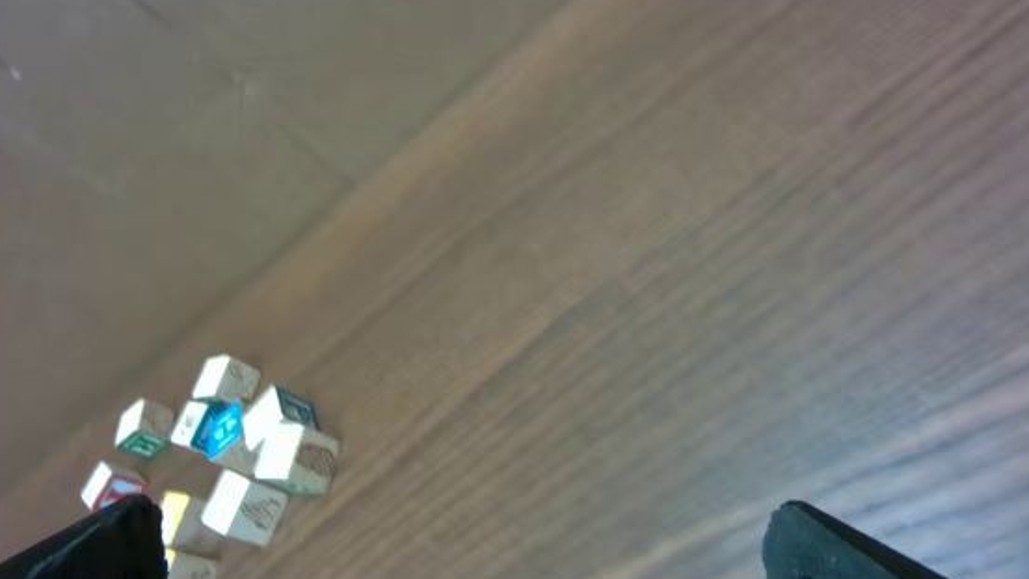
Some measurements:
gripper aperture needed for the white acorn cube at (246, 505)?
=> 4.0 cm.
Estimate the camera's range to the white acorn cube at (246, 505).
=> 33.3 cm.
